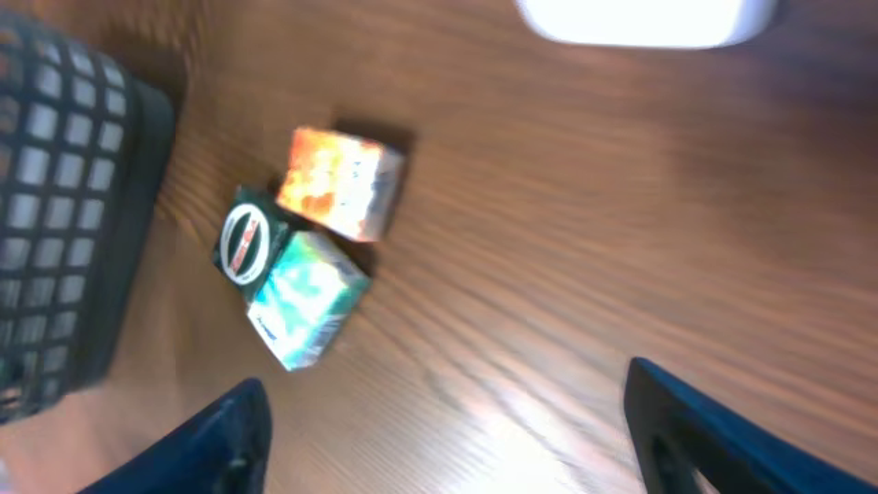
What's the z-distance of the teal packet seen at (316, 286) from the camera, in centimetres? 26.4 centimetres
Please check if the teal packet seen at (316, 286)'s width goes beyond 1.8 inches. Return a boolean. true
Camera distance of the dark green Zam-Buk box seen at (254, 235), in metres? 0.301 metres
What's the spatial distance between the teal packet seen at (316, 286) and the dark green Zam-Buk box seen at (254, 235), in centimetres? 7.1 centimetres
